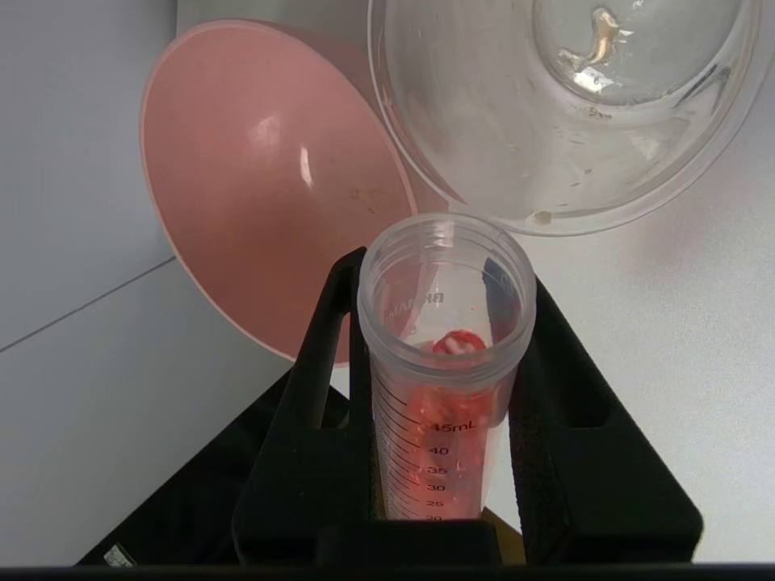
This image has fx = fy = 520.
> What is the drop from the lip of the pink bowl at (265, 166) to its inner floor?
2.5 inches
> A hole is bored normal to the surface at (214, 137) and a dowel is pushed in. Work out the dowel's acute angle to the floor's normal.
61°
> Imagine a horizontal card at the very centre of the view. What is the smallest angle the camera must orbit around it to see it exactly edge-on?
46°
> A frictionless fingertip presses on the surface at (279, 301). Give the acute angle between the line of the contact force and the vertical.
75°
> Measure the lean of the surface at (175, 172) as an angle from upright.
19°
